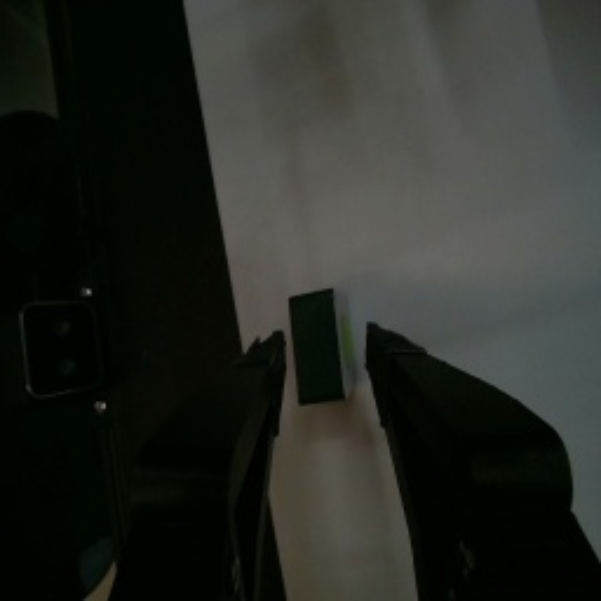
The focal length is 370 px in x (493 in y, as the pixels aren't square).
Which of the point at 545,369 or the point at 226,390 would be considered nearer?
the point at 226,390

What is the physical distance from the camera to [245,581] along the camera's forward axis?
0.09 metres

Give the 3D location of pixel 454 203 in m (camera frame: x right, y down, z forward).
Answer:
(0.076, -0.037, 0.183)

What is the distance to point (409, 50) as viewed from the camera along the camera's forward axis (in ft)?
0.63

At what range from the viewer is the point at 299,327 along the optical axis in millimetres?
164

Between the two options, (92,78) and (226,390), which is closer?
(226,390)

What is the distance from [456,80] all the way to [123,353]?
0.746 feet

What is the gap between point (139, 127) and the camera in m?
0.24

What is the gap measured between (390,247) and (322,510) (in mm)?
110

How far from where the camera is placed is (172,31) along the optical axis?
23.4cm

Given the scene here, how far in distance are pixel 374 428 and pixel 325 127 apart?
4.90 inches

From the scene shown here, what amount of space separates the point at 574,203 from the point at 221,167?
184mm

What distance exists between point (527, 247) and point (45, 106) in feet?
1.04

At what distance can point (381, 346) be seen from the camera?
12.2cm

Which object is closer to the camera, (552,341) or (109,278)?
(552,341)

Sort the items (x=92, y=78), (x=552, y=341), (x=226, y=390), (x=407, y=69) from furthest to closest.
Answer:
(x=92, y=78) → (x=407, y=69) → (x=552, y=341) → (x=226, y=390)

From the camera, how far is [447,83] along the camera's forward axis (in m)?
0.19

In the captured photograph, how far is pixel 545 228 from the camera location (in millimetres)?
171

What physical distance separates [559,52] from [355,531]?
0.20 meters

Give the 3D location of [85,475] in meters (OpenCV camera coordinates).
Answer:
(-0.142, 0.085, 0.238)

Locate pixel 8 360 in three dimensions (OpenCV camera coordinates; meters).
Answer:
(-0.169, 0.025, 0.208)

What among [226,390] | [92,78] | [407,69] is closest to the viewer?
[226,390]

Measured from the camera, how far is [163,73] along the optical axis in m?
0.23
